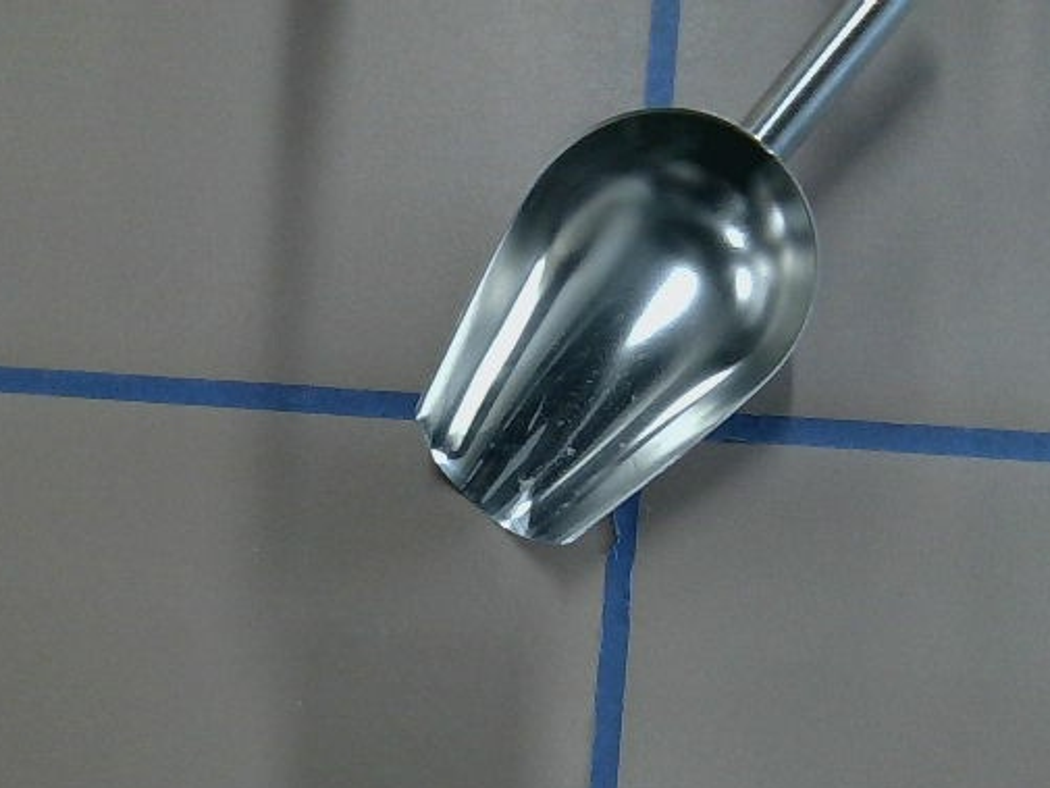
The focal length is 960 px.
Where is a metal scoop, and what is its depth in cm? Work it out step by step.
Location: (633, 312)
Opposite edges: (544, 173), (806, 321)
Span in the image = √((806 - 544)² + (321 - 173)²) = 301 px
Real span ≈ 9.4 cm
Distance from the camera = focal length · real span / span in the image = 960 · 9.4 / 301 = 30.0 cm
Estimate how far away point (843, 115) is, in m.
0.331
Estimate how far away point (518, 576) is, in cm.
34.2
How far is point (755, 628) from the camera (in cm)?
33.2
